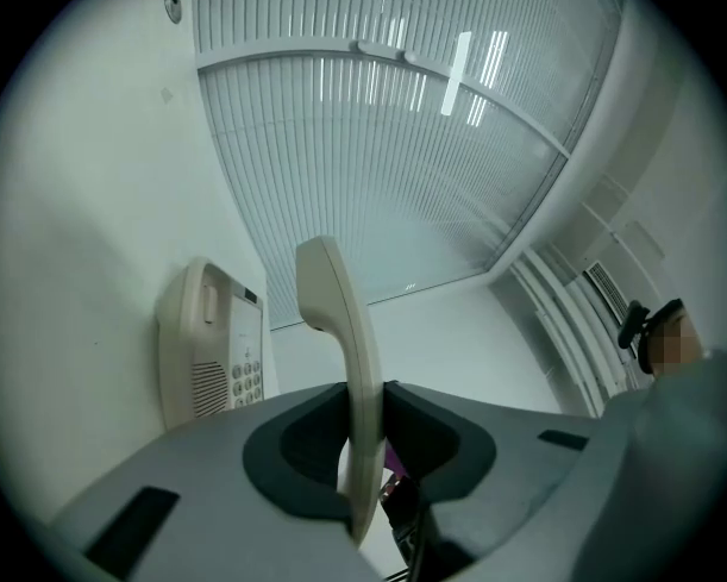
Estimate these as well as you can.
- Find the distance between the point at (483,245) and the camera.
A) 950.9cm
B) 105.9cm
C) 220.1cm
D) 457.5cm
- B
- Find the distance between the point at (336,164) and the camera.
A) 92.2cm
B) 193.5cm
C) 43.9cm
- C
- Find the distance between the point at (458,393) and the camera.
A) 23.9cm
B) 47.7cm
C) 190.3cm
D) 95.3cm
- D
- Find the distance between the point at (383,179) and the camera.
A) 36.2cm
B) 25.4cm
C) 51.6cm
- C
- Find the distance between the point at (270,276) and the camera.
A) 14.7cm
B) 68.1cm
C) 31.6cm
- B
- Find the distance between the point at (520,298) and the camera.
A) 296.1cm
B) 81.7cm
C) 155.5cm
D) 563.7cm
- C
